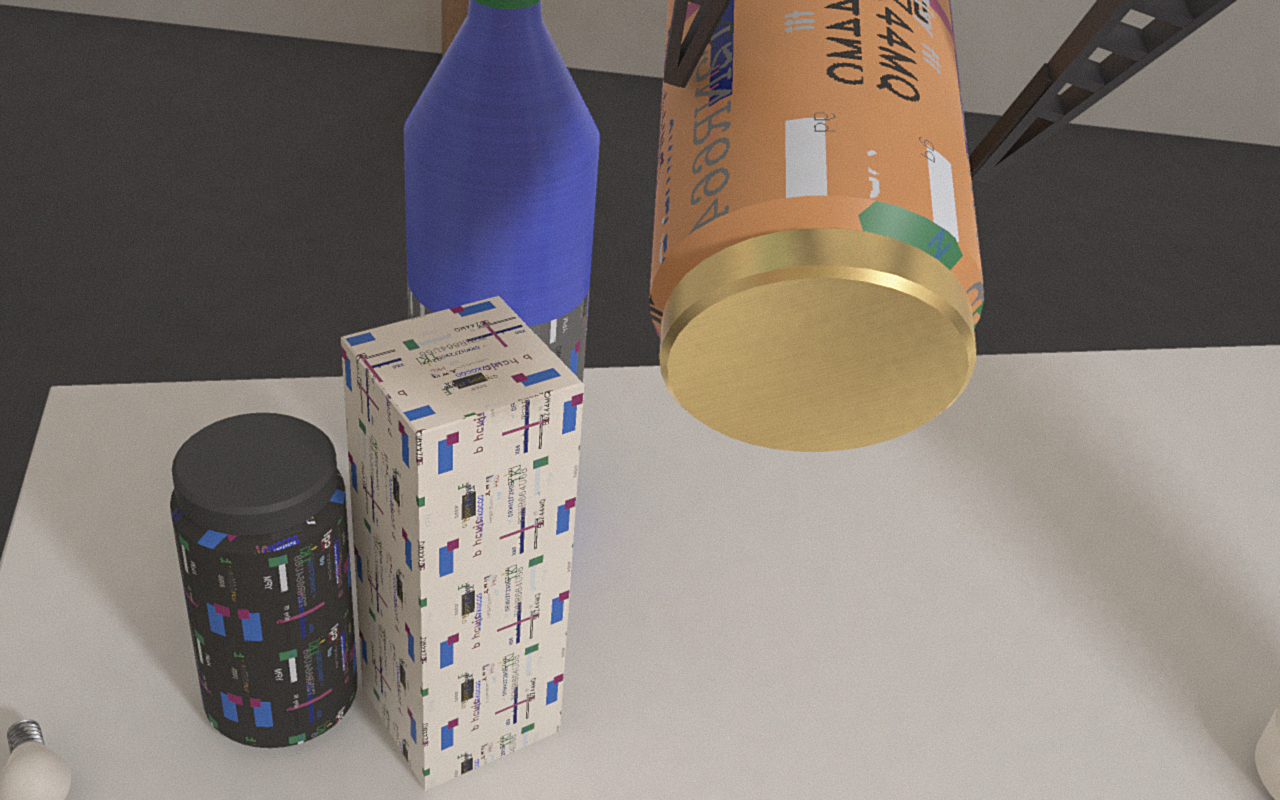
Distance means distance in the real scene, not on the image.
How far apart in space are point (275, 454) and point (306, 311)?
171.1 cm

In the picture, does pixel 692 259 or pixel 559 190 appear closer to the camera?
pixel 692 259

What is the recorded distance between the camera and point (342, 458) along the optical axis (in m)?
0.78

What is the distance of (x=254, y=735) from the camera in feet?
1.96

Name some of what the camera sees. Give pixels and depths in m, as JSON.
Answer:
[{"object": "bulb", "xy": [32, 766], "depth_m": 0.560}, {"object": "box", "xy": [462, 530], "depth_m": 0.519}]

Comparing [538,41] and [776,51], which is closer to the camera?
[776,51]

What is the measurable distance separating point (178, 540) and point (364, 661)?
0.12m

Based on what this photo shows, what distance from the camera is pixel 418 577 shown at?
1.714ft

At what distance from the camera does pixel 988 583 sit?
0.74m

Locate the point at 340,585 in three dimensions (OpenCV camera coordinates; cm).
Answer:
(-12.8, 7.9, 57.7)

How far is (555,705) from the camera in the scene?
61.8 centimetres

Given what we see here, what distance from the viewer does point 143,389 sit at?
81.3 centimetres

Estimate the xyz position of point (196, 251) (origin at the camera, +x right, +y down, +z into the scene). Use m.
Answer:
(-0.765, -0.256, 2.327)

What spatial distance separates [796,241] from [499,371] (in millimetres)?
226

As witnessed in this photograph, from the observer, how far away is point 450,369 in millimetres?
511

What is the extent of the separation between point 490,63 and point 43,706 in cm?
35.6

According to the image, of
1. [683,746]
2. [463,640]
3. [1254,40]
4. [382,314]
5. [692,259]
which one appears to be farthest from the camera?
[1254,40]

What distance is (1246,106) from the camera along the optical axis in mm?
3009
